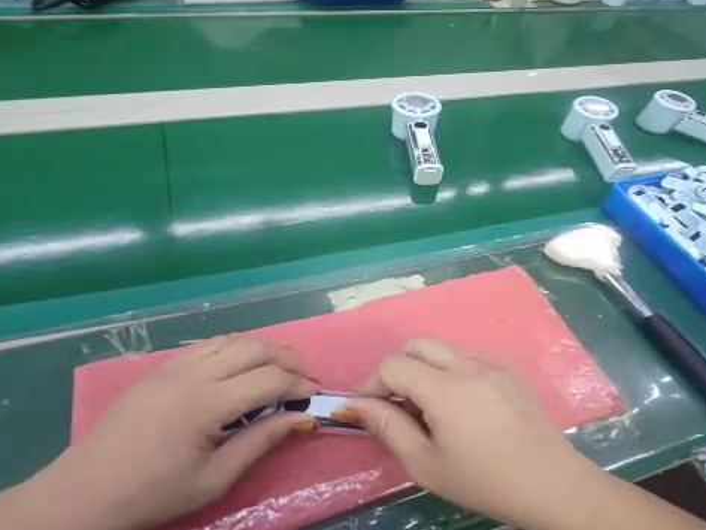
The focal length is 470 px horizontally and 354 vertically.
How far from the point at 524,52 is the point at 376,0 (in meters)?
0.436

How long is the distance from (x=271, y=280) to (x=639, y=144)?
59.8cm

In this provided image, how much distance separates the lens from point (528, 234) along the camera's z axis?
1.490 feet

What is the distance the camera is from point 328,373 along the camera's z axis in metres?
0.347

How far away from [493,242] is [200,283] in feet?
0.880

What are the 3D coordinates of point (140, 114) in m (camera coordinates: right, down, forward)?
(-0.242, -0.233, 0.581)

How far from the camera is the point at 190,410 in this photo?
0.240 metres

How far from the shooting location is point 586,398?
0.341 meters

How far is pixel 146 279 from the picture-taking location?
1.418 ft

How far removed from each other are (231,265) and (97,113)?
1.072ft

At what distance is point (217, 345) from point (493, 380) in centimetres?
15.7

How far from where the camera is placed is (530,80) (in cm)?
64.3

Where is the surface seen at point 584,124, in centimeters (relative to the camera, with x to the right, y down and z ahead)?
(29.0, -23.3, 53.7)

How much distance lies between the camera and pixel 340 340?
1.213 ft

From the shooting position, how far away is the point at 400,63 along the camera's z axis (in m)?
1.205

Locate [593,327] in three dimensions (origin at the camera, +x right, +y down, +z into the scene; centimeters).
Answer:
(20.9, 7.3, 39.0)

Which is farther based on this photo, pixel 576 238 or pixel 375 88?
pixel 375 88

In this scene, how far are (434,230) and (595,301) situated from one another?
0.176 meters

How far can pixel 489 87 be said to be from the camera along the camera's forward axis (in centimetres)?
60.5
